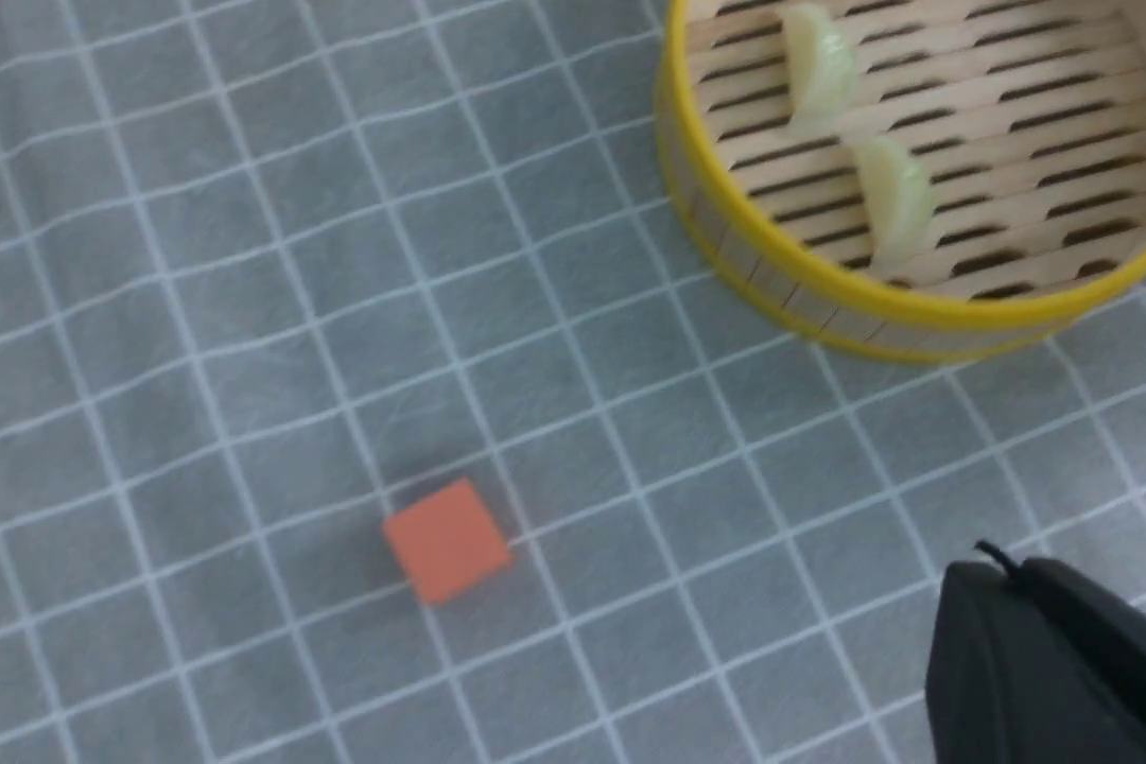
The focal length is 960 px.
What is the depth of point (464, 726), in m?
0.367
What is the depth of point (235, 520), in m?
0.379
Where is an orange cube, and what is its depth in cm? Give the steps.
Pixel: (444, 537)
Endpoints: (402, 567), (491, 518)
Size in pixels = √((491 - 402)² + (567 - 518)²) = 102 px
Physical size ≈ 3.6 cm
Distance from the camera = focal length · physical size / size in pixels = 960 · 3.6 / 102 = 33.9 cm
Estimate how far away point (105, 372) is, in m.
0.394
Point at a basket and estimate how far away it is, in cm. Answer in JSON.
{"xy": [1053, 102], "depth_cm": 41.1}
